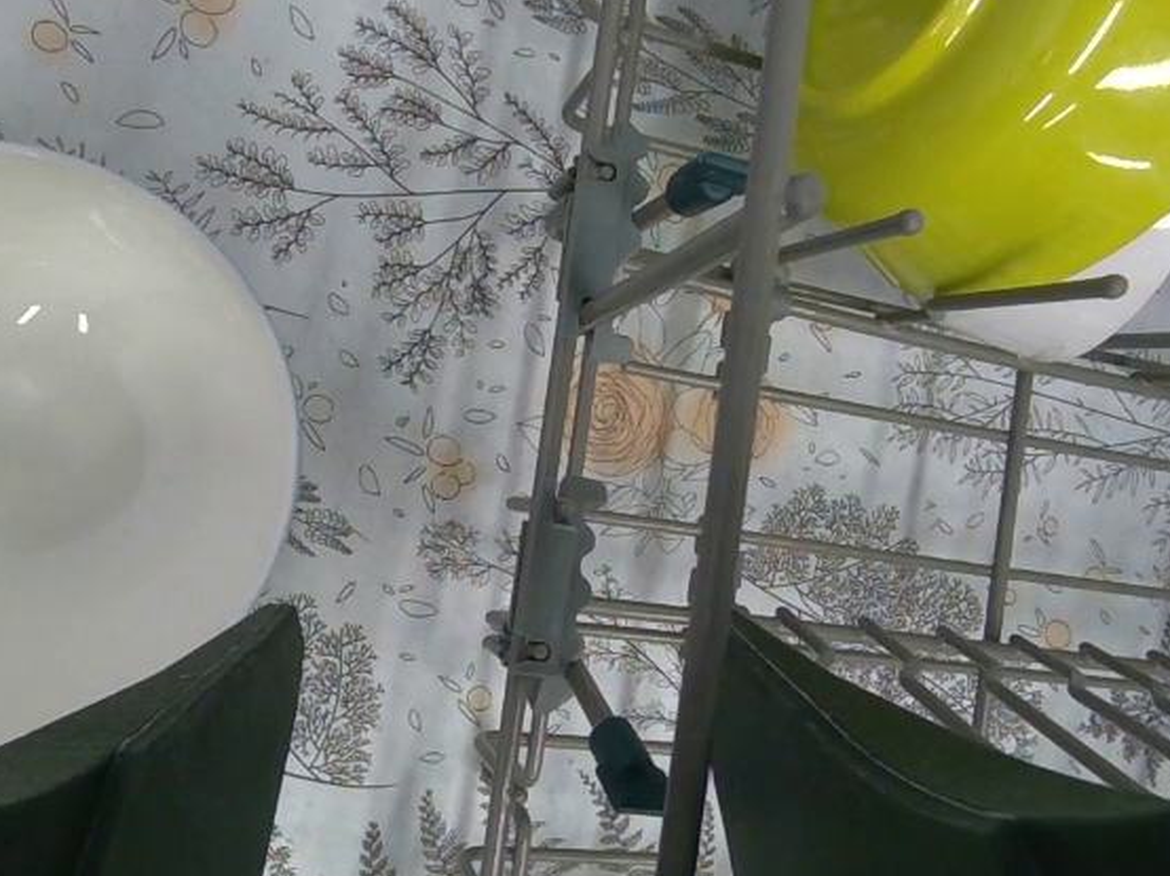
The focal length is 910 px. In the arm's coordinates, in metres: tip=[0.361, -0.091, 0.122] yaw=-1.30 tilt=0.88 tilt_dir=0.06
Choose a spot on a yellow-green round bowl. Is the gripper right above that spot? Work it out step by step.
Yellow-green round bowl: pixel (1029, 108)
Spot straight below the gripper: (409, 558)
Gap right in the image ≈ 0.095 m
Gap up in the image ≈ 0.090 m
Image right, in the arm's axes = (cos(yaw), sin(yaw)) = (cos(-1.30), sin(-1.30)) = (0.267, -0.964)
Image up, in the arm's axes = (-sin(yaw), cos(yaw)) = (0.964, 0.267)
Move = gap right × image right + gap up × image up = 0.095 × (0.267, -0.964) + 0.090 × (0.964, 0.267) = (0.112, -0.068) m
New position = tip + move = (0.361, -0.091) + (0.112, -0.068) = (0.473, -0.159) m
Distance to move = √(0.112² + (-0.068)²) = 0.131 m
Lined up (within 0.02 m)? 0.131 ≥ 0.02, so no
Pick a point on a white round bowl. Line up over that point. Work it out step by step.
White round bowl: pixel (1054, 332)
Spot straight below the gripper: (409, 558)
Gap right in the image ≈ 0.140 m
Gap up in the image ≈ 0.058 m
Image right, in the arm's axes = (cos(yaw), sin(yaw)) = (cos(-1.30), sin(-1.30)) = (0.267, -0.964)
Image up, in the arm's axes = (-sin(yaw), cos(yaw)) = (0.964, 0.267)
Move = gap right × image right + gap up × image up = 0.140 × (0.267, -0.964) + 0.058 × (0.964, 0.267) = (0.093, -0.119) m
New position = tip + move = (0.361, -0.091) + (0.093, -0.119) = (0.454, -0.210) m
Distance to move = √(0.093² + (-0.119)²) = 0.151 m
Lined up before moving (within 0.02 m)? 0.151 ≥ 0.02, so no
